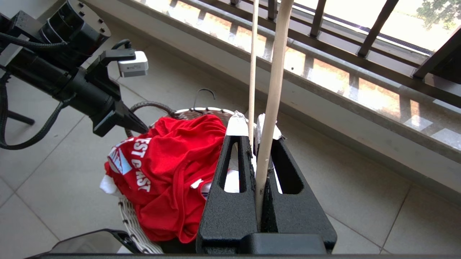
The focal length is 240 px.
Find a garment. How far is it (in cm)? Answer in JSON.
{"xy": [164, 160], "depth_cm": 43.8}
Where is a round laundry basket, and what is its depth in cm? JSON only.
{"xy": [148, 246], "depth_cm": 46.9}
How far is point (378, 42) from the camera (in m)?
0.554
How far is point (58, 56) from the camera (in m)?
0.277
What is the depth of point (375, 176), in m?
0.746
